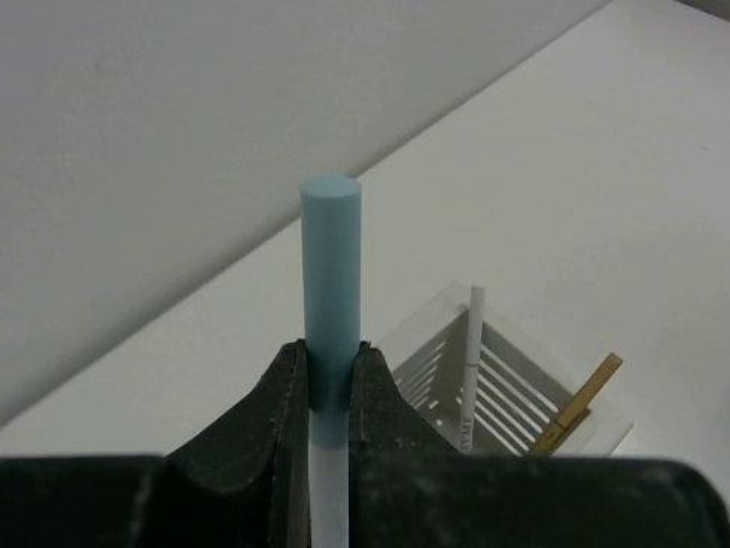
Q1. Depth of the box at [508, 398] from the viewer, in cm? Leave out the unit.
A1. 30.3

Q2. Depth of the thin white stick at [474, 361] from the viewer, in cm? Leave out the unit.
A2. 28.4

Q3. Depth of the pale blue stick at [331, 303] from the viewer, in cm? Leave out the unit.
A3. 13.1

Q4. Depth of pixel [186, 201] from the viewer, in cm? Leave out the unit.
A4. 40.0

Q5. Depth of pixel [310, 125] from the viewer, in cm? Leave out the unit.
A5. 45.2

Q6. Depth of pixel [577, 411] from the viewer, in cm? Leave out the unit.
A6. 25.7

